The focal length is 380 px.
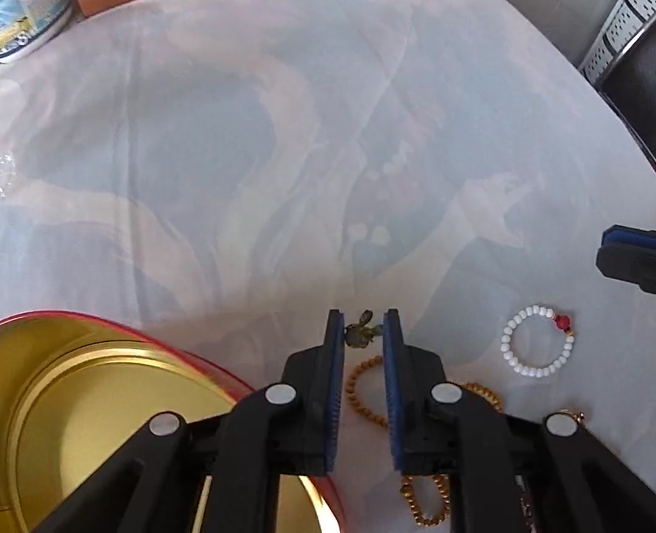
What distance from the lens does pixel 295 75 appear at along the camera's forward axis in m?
0.317

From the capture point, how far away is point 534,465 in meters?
0.064

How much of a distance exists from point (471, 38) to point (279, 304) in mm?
367

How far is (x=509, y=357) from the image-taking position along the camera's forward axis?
0.756 feet

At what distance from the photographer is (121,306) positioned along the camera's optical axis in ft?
0.773

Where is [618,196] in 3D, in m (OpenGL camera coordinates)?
(0.286, 0.063, -0.285)

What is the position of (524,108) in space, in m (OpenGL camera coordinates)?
(0.198, 0.159, -0.318)

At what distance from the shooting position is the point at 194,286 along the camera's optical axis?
0.802ft

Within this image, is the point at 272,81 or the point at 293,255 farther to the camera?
the point at 272,81

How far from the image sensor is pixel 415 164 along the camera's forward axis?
0.285m

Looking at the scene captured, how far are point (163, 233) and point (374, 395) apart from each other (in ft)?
0.604

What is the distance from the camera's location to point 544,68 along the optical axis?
348 millimetres

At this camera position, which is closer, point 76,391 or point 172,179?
point 76,391

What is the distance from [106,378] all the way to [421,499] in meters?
0.217

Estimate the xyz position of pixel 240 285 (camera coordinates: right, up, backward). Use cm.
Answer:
(-5.9, -1.3, -24.6)

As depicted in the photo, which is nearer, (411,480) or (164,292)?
(411,480)

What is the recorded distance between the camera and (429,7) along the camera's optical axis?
375mm

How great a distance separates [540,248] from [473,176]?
8.1 cm

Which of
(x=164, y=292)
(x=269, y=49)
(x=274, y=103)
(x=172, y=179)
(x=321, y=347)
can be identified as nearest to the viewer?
(x=321, y=347)

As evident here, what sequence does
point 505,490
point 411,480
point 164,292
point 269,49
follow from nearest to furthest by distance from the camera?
1. point 505,490
2. point 411,480
3. point 164,292
4. point 269,49

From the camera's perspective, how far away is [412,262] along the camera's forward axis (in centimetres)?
25.6

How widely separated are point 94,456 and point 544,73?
0.565 meters

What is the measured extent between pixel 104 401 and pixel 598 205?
17.02 inches
